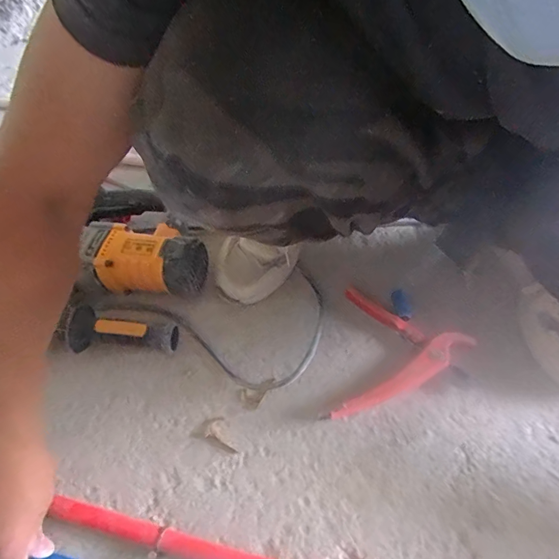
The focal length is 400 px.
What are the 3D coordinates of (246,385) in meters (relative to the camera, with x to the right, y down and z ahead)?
(-0.043, 0.135, 0.515)

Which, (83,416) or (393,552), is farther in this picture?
(83,416)

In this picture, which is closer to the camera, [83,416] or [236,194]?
[236,194]

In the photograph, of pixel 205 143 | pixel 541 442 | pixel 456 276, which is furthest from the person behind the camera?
pixel 456 276

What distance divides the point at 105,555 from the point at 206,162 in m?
0.420

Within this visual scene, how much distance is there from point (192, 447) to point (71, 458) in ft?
0.465

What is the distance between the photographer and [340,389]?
0.508 m

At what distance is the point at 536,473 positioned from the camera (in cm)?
44.3

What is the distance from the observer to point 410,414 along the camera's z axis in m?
0.488

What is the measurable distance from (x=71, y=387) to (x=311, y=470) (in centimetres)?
32.1

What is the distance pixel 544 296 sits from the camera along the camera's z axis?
504 mm

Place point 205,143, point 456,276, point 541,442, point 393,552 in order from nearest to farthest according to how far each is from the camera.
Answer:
point 205,143
point 393,552
point 541,442
point 456,276

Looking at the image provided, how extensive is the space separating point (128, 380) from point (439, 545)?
405mm

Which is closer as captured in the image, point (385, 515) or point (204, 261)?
point (385, 515)

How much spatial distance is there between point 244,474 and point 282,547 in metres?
0.082

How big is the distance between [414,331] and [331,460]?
201mm

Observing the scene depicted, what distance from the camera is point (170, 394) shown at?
20.35 inches

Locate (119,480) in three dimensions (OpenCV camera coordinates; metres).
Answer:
(-0.181, 0.227, 0.455)

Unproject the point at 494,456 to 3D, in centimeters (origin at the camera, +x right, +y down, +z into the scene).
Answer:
(24.3, 20.1, 45.6)

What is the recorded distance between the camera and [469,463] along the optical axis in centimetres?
45.3

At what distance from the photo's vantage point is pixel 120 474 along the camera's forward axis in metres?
0.459

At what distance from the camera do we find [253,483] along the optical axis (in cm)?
45.0

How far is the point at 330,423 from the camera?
0.482 m
